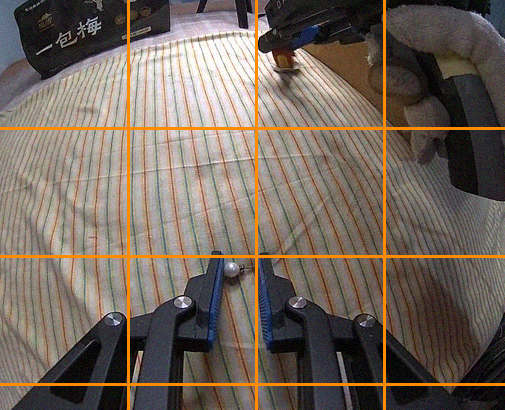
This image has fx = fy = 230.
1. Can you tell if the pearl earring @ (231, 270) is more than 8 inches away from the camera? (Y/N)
N.
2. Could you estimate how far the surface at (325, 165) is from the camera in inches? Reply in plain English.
It's 6.3 inches away.
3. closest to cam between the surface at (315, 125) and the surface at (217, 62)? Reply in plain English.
The surface at (315, 125) sits closer.
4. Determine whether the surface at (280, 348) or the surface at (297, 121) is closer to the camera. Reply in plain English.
Closer: the surface at (280, 348)
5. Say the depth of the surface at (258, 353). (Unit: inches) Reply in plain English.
4.0 inches.
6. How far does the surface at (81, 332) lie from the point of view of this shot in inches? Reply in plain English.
The surface at (81, 332) sits about 3.5 inches away.
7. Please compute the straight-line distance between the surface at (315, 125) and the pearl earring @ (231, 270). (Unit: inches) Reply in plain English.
Looks like 5.2 inches.
